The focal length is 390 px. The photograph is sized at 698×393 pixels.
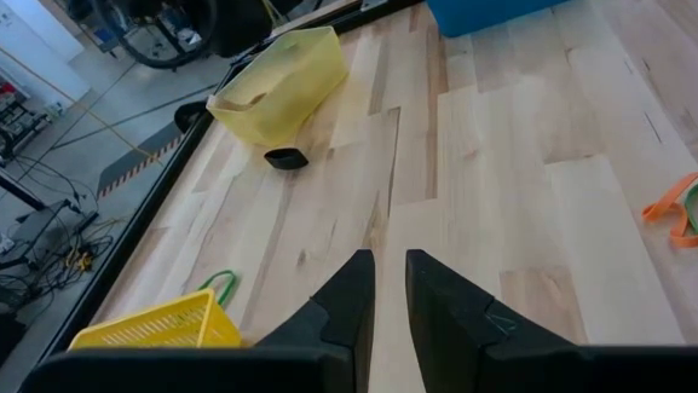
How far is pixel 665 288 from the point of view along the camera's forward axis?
215 mm

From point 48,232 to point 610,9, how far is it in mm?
3708

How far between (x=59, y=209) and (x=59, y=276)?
799 mm

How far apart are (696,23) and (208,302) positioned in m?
0.472

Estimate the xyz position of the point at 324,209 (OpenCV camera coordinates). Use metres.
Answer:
(-0.024, 0.013, 0.394)

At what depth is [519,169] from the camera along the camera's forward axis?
1.043ft

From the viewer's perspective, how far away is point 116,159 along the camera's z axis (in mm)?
3480

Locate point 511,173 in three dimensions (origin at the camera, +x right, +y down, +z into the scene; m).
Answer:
(0.133, -0.019, 0.319)

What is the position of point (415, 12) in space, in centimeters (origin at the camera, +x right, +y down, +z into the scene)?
(10.5, -29.1, 61.6)

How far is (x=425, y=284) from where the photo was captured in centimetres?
8.4

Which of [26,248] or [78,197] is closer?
[26,248]

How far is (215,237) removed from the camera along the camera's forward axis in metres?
0.450

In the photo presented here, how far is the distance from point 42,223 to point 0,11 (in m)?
2.971

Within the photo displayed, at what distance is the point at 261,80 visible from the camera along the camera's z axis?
616 mm

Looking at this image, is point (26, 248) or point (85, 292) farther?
point (26, 248)

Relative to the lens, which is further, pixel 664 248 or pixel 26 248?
pixel 26 248

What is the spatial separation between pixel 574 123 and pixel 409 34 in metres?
0.324

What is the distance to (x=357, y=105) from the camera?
0.502 meters

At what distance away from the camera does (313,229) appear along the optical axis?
0.383m

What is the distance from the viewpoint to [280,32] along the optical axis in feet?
2.711

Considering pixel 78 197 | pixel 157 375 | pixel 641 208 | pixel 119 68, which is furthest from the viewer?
pixel 119 68

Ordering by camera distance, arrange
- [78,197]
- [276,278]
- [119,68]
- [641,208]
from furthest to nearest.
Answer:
[119,68] > [78,197] > [276,278] > [641,208]

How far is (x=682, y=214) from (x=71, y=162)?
15.575 ft
